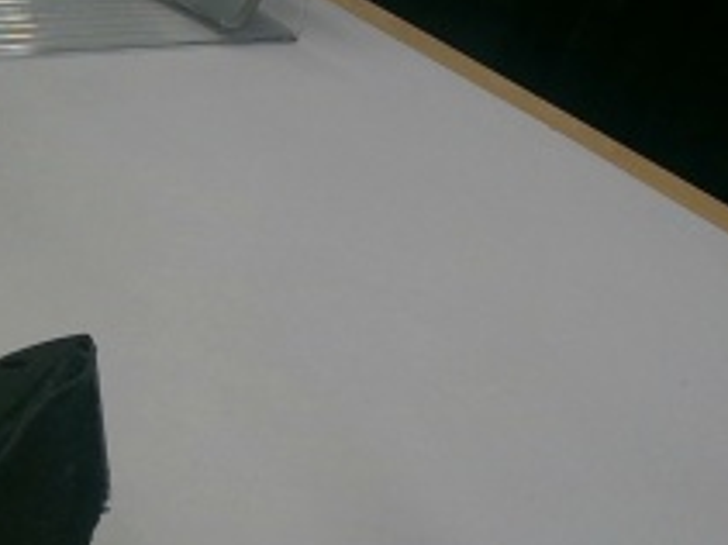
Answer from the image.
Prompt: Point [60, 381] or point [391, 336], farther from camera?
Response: point [391, 336]

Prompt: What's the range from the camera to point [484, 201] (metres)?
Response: 0.360 meters

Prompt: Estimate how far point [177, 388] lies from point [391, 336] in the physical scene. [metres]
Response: 0.078 meters

